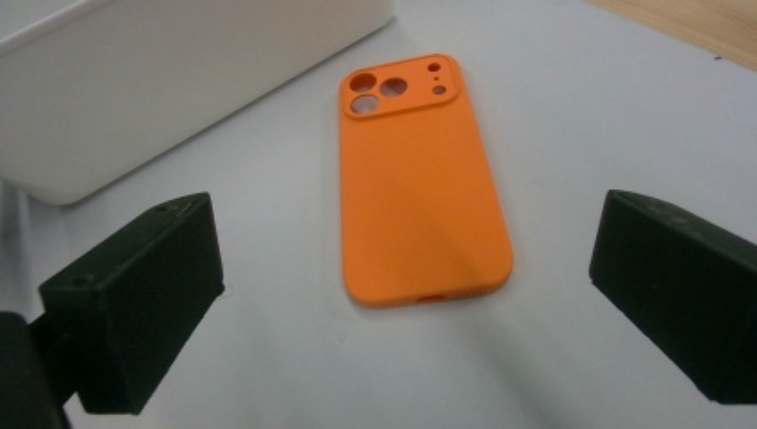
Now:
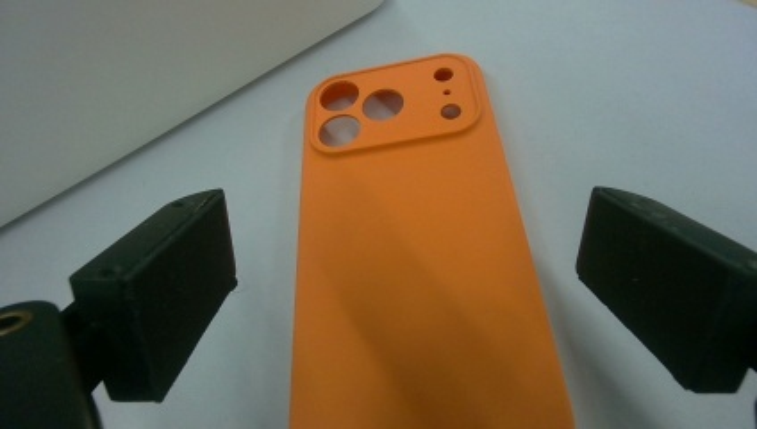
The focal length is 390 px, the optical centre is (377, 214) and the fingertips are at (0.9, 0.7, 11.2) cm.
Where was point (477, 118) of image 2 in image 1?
[456, 93]
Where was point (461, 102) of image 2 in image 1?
[446, 84]
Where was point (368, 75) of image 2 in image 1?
[382, 69]
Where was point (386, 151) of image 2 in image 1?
[396, 116]
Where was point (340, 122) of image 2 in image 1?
[363, 99]
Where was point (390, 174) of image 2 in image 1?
[399, 130]
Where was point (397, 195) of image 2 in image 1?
[404, 142]
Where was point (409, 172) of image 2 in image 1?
[412, 128]
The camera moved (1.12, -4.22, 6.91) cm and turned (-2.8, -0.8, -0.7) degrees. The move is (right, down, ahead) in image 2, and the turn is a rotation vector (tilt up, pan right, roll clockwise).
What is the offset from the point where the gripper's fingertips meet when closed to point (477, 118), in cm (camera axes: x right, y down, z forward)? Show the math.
Same point in image 1: (456, 93)
Lens distortion: small
Without the rotation = (456, 93) rotated by (2.8, 0.8, 0.7) degrees = (465, 72)
Shift in y = 72 - 118 = -46 px
Pixels from centre = 72 - 214 = -142 px
Depth = (focal length * move down - pixels from centre * move ahead) / shift = (390 * (-4.22) - (-142) * 6.91) / (-46) = (-1645.8 - (-981.22)) / (-46) = -664.58 / (-46) = 14.4 cm
Right of the camera = (x - centre x) * depth / focal length = (477 - 377) * 14.4 / 390 = 3.7 cm
Down from the camera = (y - centre y) * depth / focal length = (118 - 214) * 14.4 / 390 = -3.5 cm
Offset = (right, down, depth) - fingertips = (3.7, -3.5, 14.4) - (0.9, 0.7, 11.2) = (2.8, -4.2, 3.2) cm
Between the fingers? no
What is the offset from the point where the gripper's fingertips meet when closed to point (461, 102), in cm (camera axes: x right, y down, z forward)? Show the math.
Same point in image 1: (446, 84)
Lens distortion: small
Without the rotation = (446, 84) rotated by (2.8, 0.8, 0.7) degrees = (455, 63)
Shift in y = 63 - 102 = -39 px
Pixels from centre = 63 - 214 = -151 px
Depth = (focal length * move down - pixels from centre * move ahead) / shift = (390 * (-4.22) - (-151) * 6.91) / (-39) = (-1645.8 - (-1043.41)) / (-39) = -602.39 / (-39) = 15.4 cm
Right of the camera = (x - centre x) * depth / focal length = (461 - 377) * 15.4 / 390 = 3.3 cm
Down from the camera = (y - centre y) * depth / focal length = (102 - 214) * 15.4 / 390 = -4.4 cm
Offset = (right, down, depth) - fingertips = (3.3, -4.4, 15.4) - (0.9, 0.7, 11.2) = (2.4, -5.1, 4.2) cm
Between the fingers? no
